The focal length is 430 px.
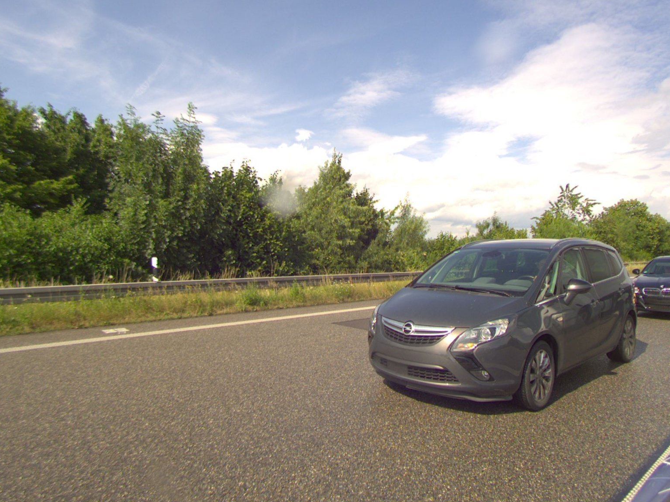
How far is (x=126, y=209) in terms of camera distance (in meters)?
12.2

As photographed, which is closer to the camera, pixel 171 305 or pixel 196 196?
pixel 171 305

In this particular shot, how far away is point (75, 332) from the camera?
25.5ft

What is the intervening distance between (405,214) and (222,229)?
502 inches

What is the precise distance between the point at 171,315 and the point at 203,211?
15.1ft

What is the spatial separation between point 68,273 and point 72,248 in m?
0.65

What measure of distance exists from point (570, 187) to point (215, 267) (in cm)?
4573

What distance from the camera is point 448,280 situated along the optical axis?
5.43 m

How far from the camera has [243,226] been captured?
47.8ft

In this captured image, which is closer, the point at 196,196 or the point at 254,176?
the point at 196,196

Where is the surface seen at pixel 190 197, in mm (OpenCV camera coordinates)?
(-4387, -1570, 12998)

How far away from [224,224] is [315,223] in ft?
15.1

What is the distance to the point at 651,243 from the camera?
2035 inches

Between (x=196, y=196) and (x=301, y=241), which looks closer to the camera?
(x=196, y=196)

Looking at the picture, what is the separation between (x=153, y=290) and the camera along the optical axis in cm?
995

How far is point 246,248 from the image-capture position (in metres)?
14.3

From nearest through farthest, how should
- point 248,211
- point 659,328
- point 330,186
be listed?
1. point 659,328
2. point 248,211
3. point 330,186

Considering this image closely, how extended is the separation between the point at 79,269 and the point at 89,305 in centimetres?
292

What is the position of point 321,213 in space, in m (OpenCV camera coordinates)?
(-0.63, -1.67, 20.02)

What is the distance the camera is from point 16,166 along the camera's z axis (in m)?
15.9

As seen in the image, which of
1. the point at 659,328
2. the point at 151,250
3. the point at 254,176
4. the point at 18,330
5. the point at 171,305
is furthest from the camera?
the point at 254,176

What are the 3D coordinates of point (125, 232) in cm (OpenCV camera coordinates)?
(-600, -51, 1228)

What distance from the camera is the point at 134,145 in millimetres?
13290
